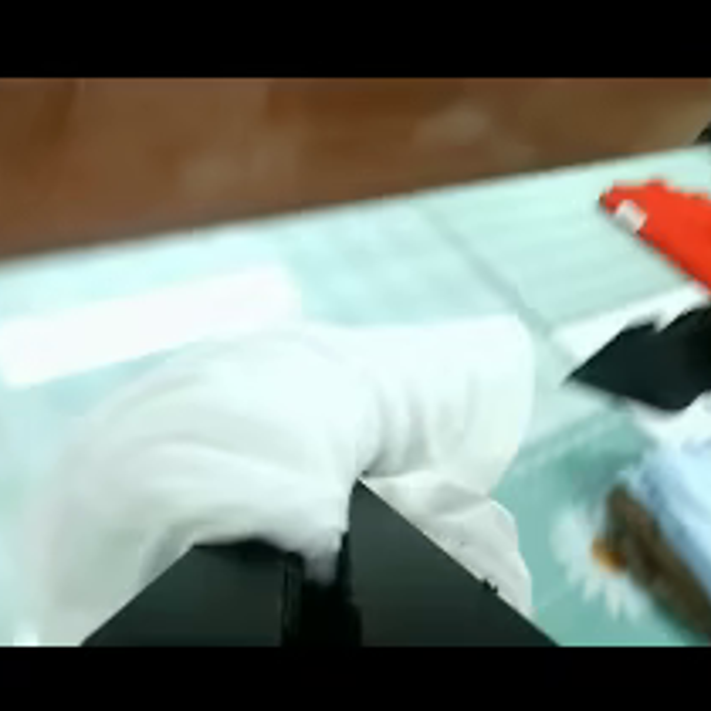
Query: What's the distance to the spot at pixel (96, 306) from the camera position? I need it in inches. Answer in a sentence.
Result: In this image, the depth of the spot at pixel (96, 306) is roughly 28.7 in.
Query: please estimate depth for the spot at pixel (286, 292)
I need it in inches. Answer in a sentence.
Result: Measured from the camera, the spot at pixel (286, 292) is 32.2 in away.
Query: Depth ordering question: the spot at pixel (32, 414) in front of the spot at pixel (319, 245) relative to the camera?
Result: Yes.
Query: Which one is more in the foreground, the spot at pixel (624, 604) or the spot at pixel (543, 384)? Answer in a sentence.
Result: Between the spot at pixel (624, 604) and the spot at pixel (543, 384), the one more in the foreground is the spot at pixel (624, 604).
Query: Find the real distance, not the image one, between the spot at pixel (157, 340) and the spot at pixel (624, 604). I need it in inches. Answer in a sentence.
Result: The distance from the spot at pixel (157, 340) to the spot at pixel (624, 604) is 18.7 in.
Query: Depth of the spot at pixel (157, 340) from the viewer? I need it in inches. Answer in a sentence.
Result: From where the picture was taken, the spot at pixel (157, 340) is about 28.6 in away.
